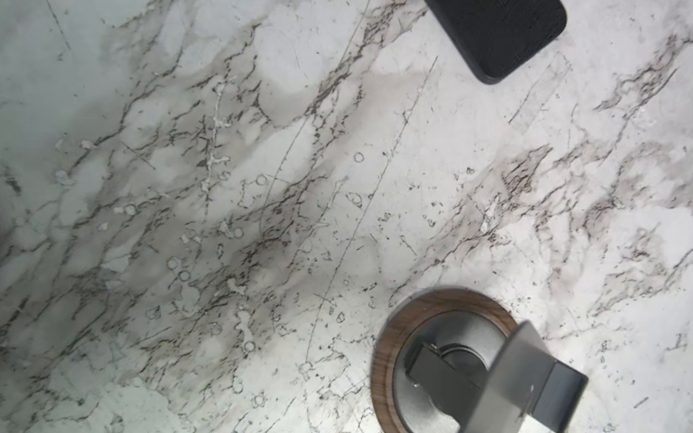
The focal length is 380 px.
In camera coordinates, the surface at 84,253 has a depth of 21.4 centimeters.
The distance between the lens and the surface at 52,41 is 22.8 centimeters.
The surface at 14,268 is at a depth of 21.4 centimeters.
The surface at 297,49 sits 22.7 centimeters from the camera.
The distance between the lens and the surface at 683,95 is 22.3 centimeters.
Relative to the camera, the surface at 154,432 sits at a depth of 20.2 centimeters.
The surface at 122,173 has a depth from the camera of 21.9 centimeters.
